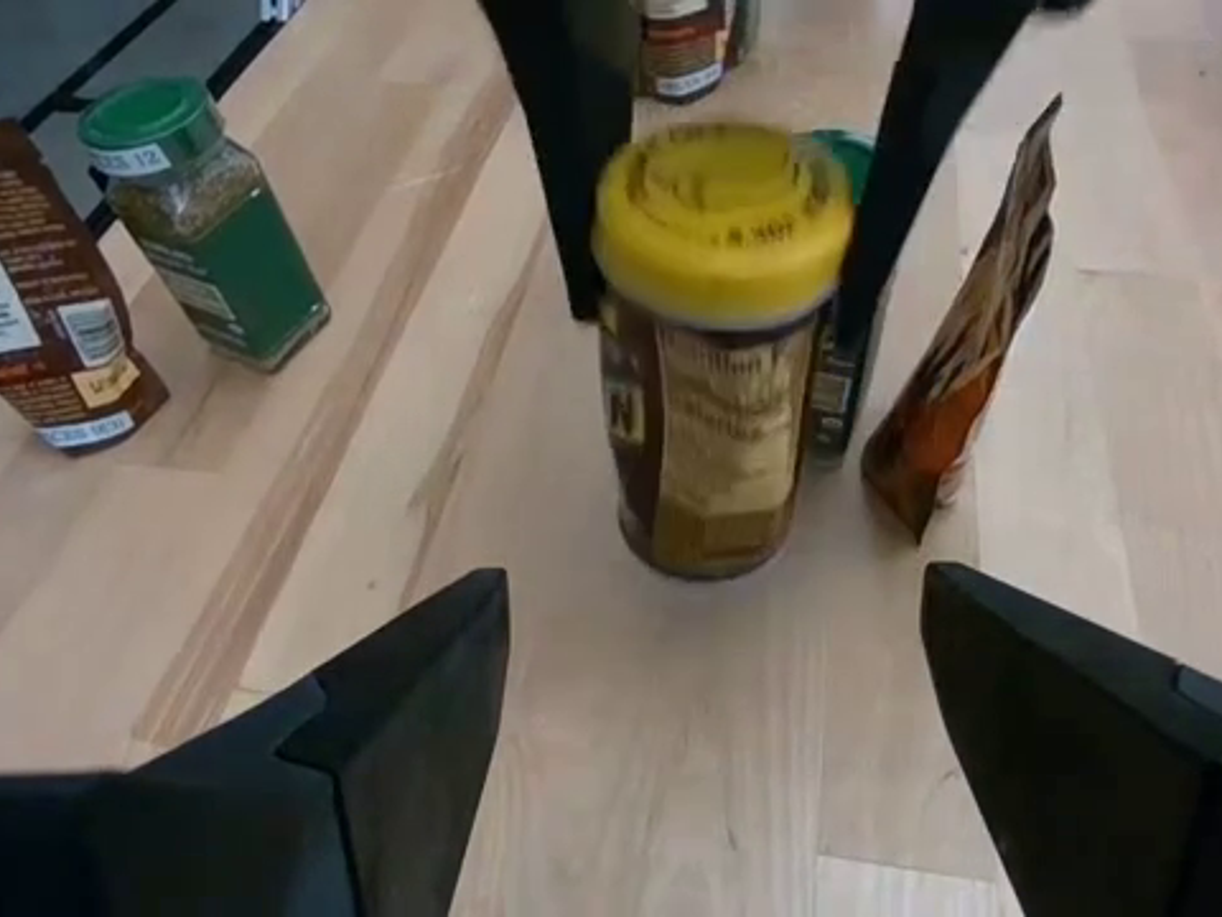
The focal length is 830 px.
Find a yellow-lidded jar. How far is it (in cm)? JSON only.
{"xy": [726, 212], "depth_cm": 14.6}
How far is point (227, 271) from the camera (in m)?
0.31
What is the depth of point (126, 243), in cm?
40.7
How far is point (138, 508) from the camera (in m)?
0.31
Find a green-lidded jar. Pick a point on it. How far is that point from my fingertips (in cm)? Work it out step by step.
Where the fingertips would meet: pixel (712, 602), depth ≈ 10.9 cm
Green-lidded jar: pixel (189, 192), depth ≈ 28.4 cm
Forward = object depth − fingertip depth = 28.4 − 10.9 = 17.5 cm
Right of the fingertips ≈ -16.5 cm
Down from the fingertips ≈ -11.2 cm
Total distance = √(forward² + right² + down²) = √(17.5² + (-16.5)² + (-11.2)²) = 26.5 cm
